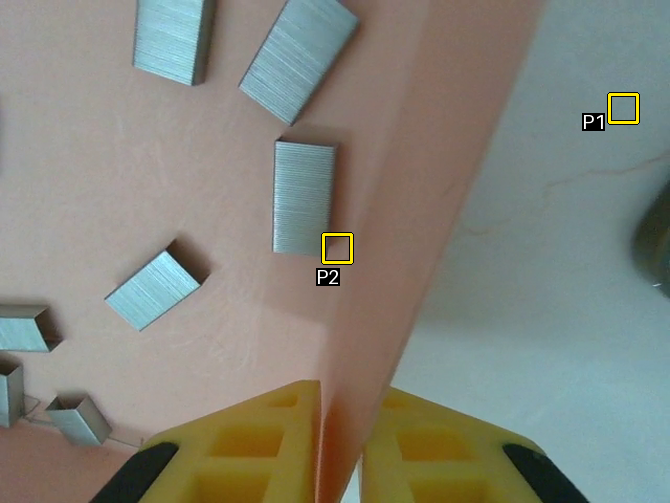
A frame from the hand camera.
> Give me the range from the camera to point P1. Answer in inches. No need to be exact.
3 inches
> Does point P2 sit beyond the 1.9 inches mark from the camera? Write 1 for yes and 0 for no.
1
